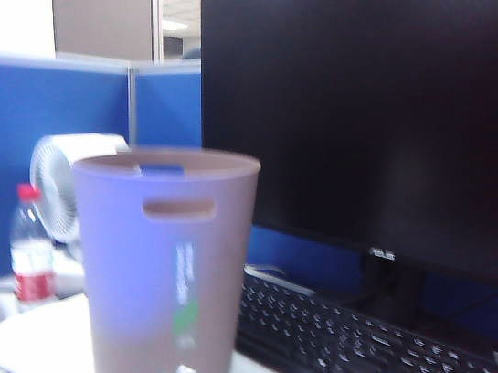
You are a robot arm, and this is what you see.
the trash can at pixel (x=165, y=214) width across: 16.0 cm
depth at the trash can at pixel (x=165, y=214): 36.4 cm
